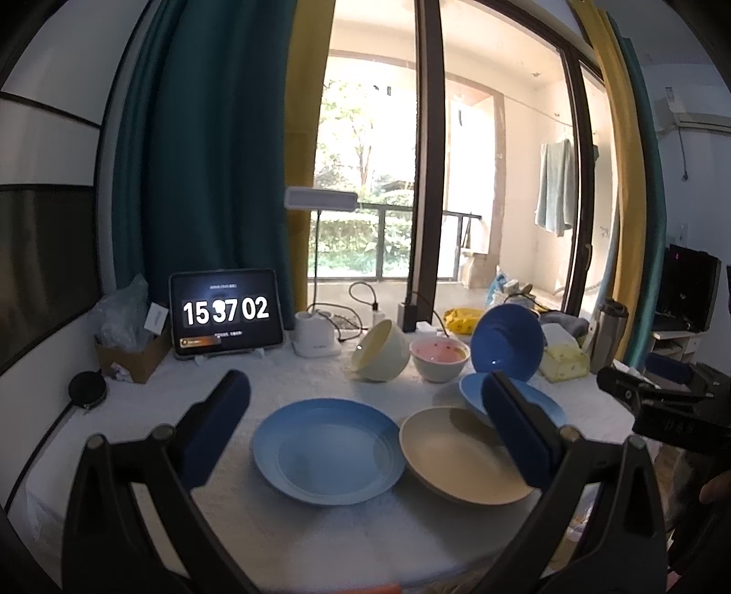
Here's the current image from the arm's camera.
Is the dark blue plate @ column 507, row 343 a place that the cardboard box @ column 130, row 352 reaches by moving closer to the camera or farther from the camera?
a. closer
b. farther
b
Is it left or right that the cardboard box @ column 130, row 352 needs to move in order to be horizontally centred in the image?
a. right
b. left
a
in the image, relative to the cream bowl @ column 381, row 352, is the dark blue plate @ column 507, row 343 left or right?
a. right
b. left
a
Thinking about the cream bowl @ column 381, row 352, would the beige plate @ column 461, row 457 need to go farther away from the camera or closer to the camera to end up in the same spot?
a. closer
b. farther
b
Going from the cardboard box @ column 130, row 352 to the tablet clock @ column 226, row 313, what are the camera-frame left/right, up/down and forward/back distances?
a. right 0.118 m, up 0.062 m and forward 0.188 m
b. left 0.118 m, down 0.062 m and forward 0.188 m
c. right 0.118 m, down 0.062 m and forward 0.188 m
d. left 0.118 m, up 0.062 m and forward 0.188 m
a
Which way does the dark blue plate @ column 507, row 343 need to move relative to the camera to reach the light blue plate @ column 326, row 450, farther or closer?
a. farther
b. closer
b
